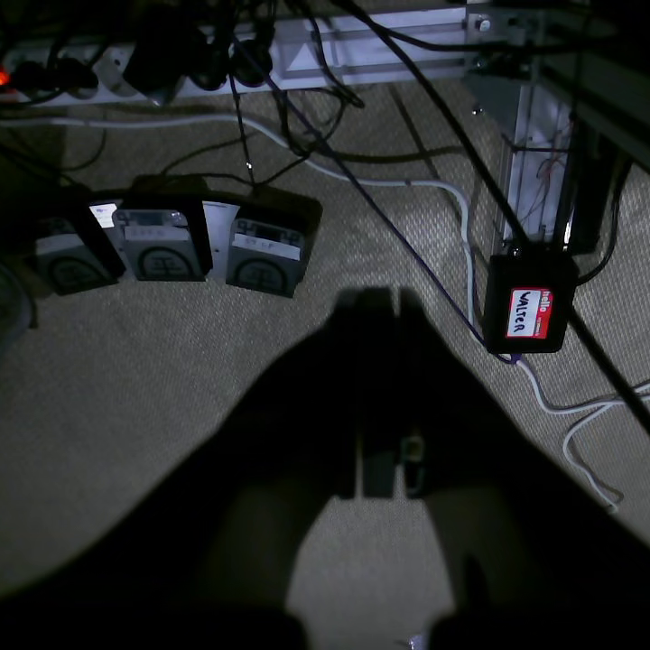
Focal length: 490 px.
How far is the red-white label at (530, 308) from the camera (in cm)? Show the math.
Physical size ≈ 6.6 cm
Edge pixels: (526, 338), (533, 288)
Apparent size = sqrt((533 - 526)^2 + (338 - 288)^2) = 50 px
Distance from the camera = focal length * physical size / apparent size = 490 * 6.6 / 50 = 64.7 cm
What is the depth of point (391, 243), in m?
0.64
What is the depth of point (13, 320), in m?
0.71
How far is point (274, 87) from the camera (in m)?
0.44
